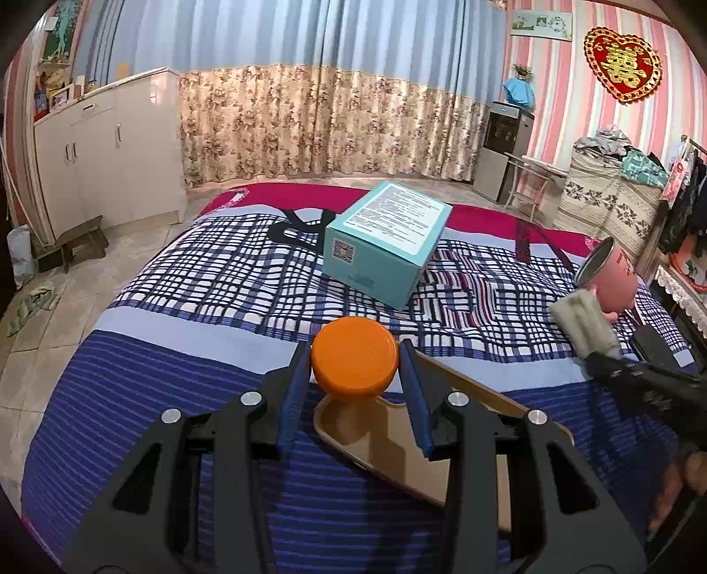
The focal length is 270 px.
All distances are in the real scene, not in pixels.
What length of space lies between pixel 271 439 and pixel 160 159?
5.865ft

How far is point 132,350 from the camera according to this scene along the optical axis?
0.406 ft

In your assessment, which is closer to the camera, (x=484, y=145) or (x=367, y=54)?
(x=367, y=54)

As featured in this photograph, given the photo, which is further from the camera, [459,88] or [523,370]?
[459,88]

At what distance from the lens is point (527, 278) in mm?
230

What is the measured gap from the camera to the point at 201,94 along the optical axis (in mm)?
1368

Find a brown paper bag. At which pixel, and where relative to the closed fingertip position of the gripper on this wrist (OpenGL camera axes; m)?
[398, 437], offset (0.022, -0.043, 0.013)

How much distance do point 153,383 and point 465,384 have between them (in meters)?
0.177

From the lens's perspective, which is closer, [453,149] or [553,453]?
[553,453]

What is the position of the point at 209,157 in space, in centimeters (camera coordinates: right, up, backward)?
(-107.0, 91.8, -168.3)

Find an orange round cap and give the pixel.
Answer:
[354, 356]

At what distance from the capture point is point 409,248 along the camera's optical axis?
17.5 cm

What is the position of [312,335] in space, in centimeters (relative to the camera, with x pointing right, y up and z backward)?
(-2.4, -3.3, -16.1)

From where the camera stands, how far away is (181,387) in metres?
0.116

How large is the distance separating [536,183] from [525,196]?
0.599ft

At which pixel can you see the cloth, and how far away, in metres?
(583,322), 0.162 metres

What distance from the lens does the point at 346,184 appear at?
2077 mm

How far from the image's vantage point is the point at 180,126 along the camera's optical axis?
4.586 feet

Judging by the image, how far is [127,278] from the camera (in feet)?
3.109

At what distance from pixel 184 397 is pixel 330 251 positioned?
0.443 feet
